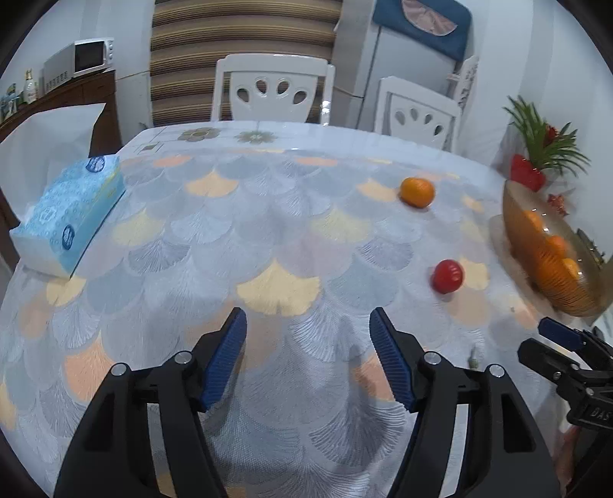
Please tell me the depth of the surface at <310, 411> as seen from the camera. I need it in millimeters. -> 107 mm
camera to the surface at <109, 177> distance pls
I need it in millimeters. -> 169 mm
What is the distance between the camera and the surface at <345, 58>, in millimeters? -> 942 mm
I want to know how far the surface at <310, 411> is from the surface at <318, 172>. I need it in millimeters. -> 243 mm
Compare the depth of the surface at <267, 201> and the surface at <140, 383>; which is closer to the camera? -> the surface at <140, 383>
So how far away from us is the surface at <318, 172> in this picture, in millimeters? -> 270 mm
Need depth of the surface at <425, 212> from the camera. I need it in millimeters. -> 267 mm
